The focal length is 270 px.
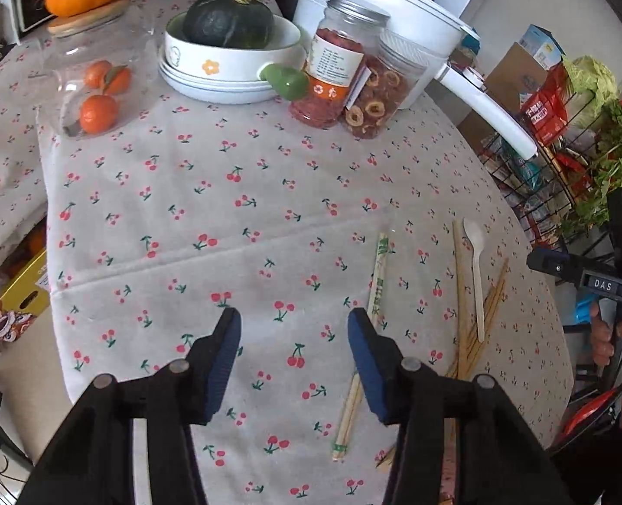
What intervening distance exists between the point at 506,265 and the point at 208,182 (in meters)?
0.36

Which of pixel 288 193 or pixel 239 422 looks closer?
pixel 239 422

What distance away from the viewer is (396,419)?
0.220 ft

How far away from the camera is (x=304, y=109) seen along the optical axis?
0.824ft

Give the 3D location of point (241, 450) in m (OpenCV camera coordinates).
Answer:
(-0.043, 0.130, 0.134)

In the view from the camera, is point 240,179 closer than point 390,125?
Yes

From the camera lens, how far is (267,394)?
0.511ft

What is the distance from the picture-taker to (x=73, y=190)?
153 millimetres

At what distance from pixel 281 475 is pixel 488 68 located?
2.86 meters

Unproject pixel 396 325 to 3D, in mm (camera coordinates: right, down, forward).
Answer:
(71, 60, 206)

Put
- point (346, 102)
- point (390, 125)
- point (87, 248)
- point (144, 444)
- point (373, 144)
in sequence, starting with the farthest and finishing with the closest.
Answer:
point (390, 125) > point (373, 144) > point (346, 102) > point (87, 248) > point (144, 444)

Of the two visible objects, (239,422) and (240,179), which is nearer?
(239,422)

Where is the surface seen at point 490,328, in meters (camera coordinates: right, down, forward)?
(0.198, 0.083, 0.236)

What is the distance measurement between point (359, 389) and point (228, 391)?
0.303 ft

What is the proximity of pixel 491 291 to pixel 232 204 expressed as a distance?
29.2 centimetres

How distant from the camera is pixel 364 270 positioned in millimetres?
216

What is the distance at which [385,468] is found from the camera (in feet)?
0.50

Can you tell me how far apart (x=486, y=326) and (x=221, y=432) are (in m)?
0.27

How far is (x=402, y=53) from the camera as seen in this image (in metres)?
0.18

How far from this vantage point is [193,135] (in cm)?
21.3

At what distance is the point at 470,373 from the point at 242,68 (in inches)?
14.00

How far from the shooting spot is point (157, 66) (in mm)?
198

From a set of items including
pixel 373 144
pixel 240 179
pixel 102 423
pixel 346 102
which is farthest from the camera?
pixel 373 144
